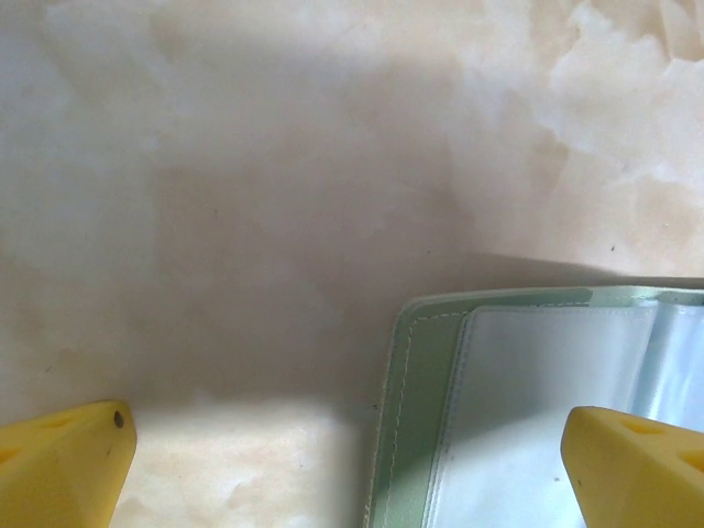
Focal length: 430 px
To reach the opened card holder near x=528, y=408, the hand has to go right.
The gripper's remaining advance to be level with the opened card holder near x=528, y=408 is 1.8 centimetres.
